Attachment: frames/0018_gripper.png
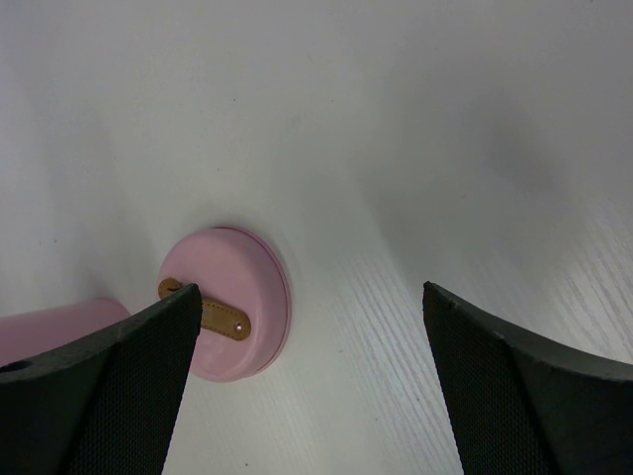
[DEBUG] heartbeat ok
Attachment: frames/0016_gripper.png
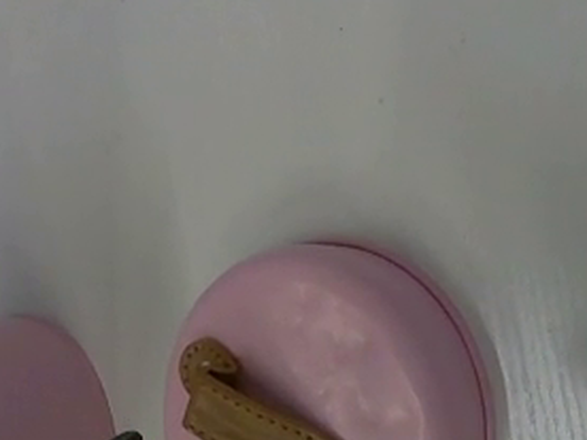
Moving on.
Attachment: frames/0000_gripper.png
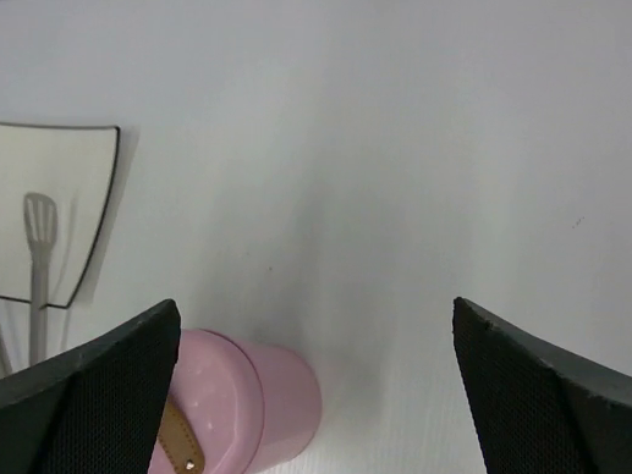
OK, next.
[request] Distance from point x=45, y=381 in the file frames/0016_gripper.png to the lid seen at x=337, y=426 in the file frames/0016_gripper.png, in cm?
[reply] 13.2
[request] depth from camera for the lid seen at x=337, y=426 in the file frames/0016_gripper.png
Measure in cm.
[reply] 21.7
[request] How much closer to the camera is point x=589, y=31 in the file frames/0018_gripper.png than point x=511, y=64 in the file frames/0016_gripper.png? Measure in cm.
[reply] 4.8
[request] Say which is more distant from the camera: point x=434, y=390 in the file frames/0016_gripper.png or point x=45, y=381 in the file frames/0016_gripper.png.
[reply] point x=45, y=381 in the file frames/0016_gripper.png
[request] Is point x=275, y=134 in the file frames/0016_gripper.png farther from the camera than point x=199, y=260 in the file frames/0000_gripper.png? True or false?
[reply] false
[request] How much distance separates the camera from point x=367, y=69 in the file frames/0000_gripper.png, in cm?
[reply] 51.1
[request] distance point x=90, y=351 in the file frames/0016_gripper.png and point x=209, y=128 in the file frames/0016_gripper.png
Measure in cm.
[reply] 10.0
